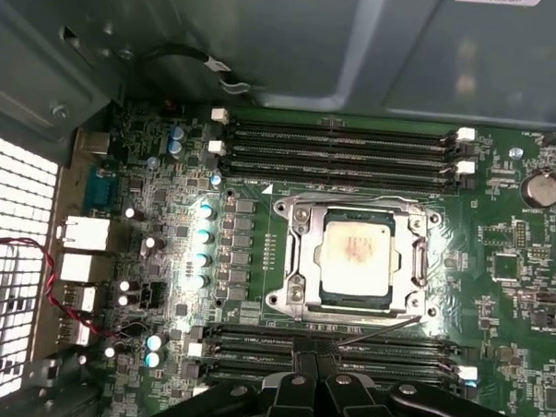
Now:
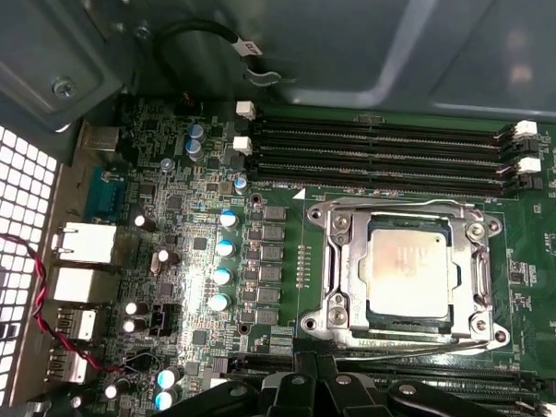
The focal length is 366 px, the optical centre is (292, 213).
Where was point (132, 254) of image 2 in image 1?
[124, 240]
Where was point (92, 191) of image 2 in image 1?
[89, 186]
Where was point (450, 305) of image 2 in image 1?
[390, 286]
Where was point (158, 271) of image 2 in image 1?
[146, 255]
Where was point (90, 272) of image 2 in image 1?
[89, 257]
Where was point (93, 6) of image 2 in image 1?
[82, 43]
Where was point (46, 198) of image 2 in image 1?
[50, 197]
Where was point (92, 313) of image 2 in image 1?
[92, 289]
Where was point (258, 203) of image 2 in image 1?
[232, 197]
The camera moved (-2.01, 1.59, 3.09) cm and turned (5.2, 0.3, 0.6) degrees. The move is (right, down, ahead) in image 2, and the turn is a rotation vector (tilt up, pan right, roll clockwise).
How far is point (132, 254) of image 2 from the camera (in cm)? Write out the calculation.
In image 1: (124, 240)
Lens distortion: small
Corrected for the turn = (124, 240) rotated by (-5.2, -0.3, -0.6) degrees = (120, 276)
Parallax in y = 276 - 254 = 22 px
Pixels from centre = 276 - 213 = 63 px
Depth = (focal length · move down - pixels from centre · move ahead) / parallax = (366 · 1.59 - 63 · 3.09) / 22 = (581.94 - 194.67) / 22 = 387.27 / 22 = 17.6 cm
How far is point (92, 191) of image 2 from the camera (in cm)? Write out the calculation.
In image 1: (89, 186)
Lens distortion: small
Corrected for the turn = (89, 186) rotated by (-5.2, -0.3, -0.6) degrees = (87, 221)
Parallax in y = 221 - 191 = 30 px
Pixels from centre = 221 - 213 = 8 px
Depth = (focal length · move down - pixels from centre · move ahead) / parallax = (366 · 1.59 - 8 · 3.09) / 30 = (581.94 - 24.72) / 30 = 557.22 / 30 = 18.6 cm
